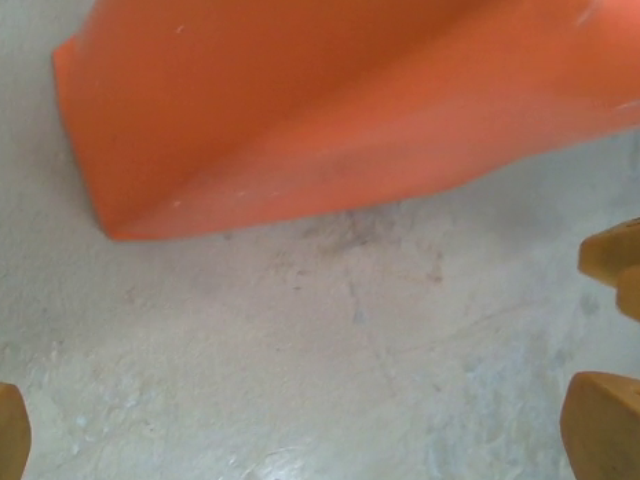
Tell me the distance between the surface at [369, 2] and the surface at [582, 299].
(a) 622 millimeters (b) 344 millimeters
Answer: b
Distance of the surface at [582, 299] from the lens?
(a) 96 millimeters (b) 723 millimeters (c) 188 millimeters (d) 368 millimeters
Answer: d
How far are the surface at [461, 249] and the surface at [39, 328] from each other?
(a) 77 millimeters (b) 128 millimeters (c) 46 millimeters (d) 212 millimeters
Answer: d
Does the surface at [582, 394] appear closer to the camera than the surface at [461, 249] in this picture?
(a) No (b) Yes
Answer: b
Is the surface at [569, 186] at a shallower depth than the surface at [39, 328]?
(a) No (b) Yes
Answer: a
